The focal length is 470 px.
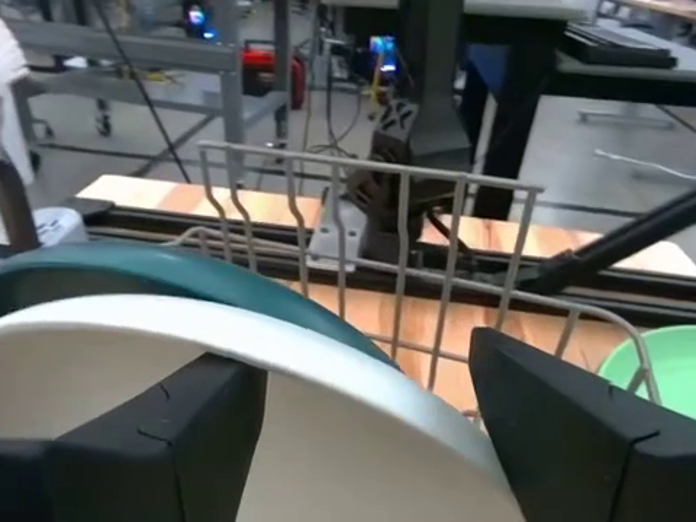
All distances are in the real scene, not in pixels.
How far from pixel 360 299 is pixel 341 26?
611 mm

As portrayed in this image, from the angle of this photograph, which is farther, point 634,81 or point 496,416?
point 634,81

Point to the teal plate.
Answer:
[142, 268]

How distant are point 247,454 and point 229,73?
2017 millimetres

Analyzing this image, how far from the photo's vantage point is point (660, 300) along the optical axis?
1.554 feet

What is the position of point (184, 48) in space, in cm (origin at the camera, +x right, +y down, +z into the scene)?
(-65.0, -84.5, 184.7)

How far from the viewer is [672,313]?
17.53 inches

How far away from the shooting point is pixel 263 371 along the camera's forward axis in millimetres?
95

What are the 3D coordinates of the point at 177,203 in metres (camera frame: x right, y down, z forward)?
(-0.210, -0.070, 0.572)

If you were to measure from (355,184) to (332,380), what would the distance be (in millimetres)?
361

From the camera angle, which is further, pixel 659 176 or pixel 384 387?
pixel 659 176

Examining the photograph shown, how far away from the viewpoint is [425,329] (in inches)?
16.83

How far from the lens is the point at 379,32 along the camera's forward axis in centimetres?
84.2

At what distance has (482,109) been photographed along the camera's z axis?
1238 millimetres

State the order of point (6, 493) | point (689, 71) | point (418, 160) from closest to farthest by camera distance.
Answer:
point (6, 493), point (418, 160), point (689, 71)

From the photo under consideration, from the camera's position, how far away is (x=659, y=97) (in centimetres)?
86.0

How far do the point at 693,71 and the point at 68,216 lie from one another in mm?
985

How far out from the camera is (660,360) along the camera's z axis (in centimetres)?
34.7

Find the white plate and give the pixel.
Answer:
(319, 447)
